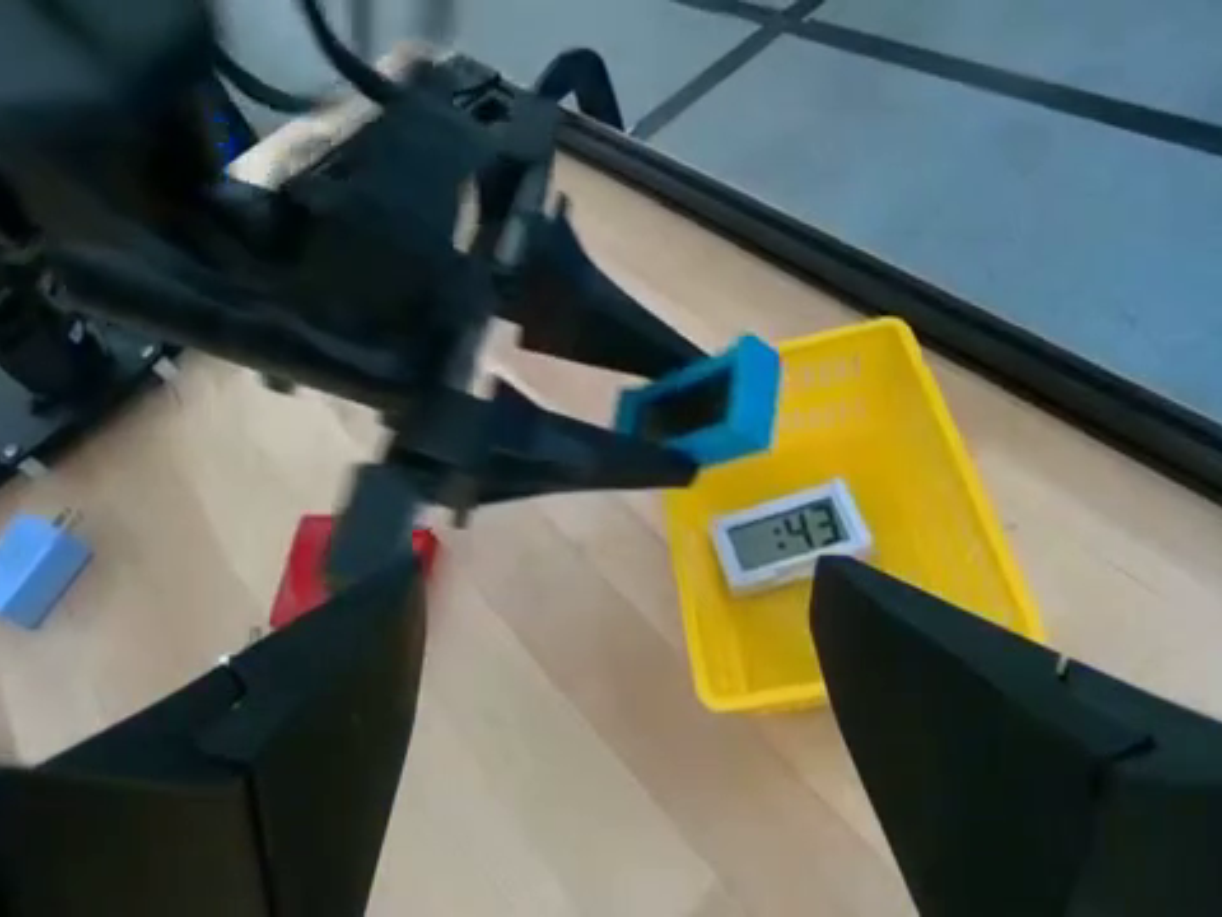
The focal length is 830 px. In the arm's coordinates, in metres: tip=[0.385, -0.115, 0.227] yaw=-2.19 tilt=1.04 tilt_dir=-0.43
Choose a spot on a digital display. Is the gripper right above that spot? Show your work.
Digital display: at (800, 531)
Where the gripper would land: (793, 899)
Gap right in the image ≈ 0.027 m
Gap up in the image ≈ 0.132 m
Image right, in the arm's axes = (cos(yaw), sin(yaw)) = (cos(-2.19), sin(-2.19)) = (-0.580, -0.814)
Image up, in the arm's axes = (-sin(yaw), cos(yaw)) = (0.814, -0.580)
Move = gap right * image right + gap up * image up = 0.027 * (-0.580, -0.814) + 0.132 * (0.814, -0.580) = (0.092, -0.099) m
Goal = tip + move = (0.385, -0.115) + (0.092, -0.099) = (0.477, -0.214) m
Distance to move = sqrt(0.092^2 + (-0.099)^2) = 0.135 m
Lined up (within 0.02 m)? 0.135 >= 0.02, so no
